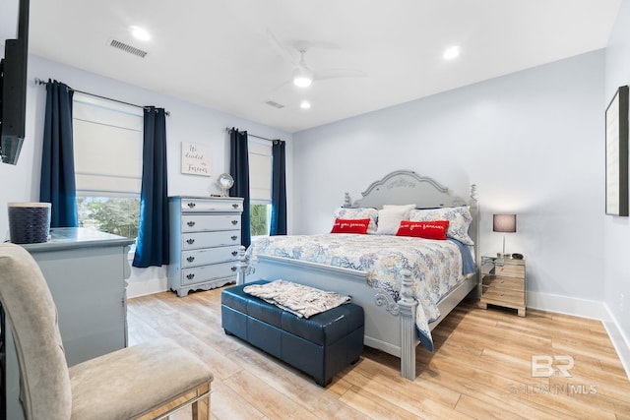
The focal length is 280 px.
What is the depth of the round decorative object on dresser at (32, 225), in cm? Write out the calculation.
Endpoints: (8, 221), (50, 221)
True size ≈ 18.8 cm
Apparent size = 50 − 8 = 42 px
Distance from the camera = focal length × true size ÷ apparent size = 280 × 18.8 ÷ 42 = 125.3 cm
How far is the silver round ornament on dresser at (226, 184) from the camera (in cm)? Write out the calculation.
Endpoints: (225, 172), (225, 196)
True size ≈ 38.6 cm
Apparent size = 196 − 172 = 24 px
Distance from the camera = focal length × true size ÷ apparent size = 280 × 38.6 ÷ 24 = 450.3 cm
